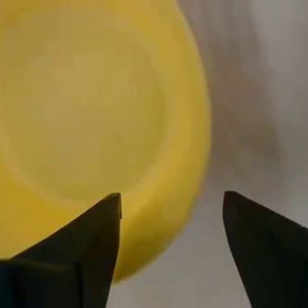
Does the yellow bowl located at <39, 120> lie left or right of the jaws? left
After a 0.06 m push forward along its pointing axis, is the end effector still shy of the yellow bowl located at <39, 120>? no
